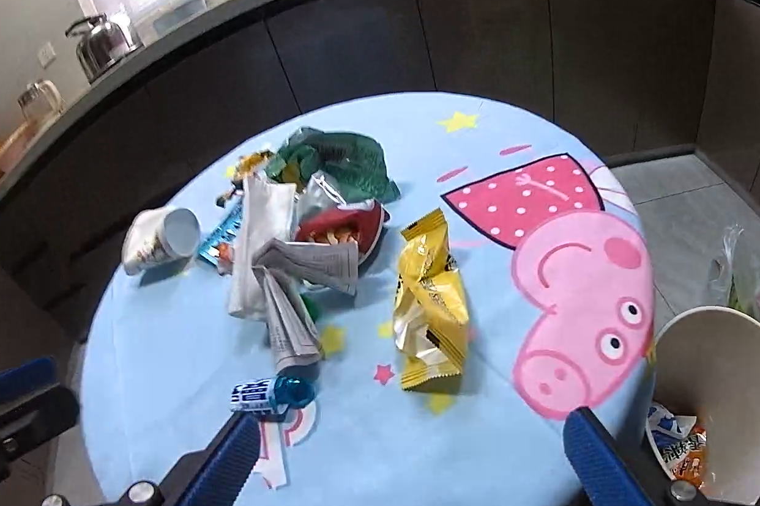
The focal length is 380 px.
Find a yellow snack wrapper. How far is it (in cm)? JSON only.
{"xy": [431, 316], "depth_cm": 18.8}
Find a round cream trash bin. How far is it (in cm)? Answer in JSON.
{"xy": [723, 368], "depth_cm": 32.0}
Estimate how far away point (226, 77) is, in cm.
68.9
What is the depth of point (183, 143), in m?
0.779
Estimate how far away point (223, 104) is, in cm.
74.1
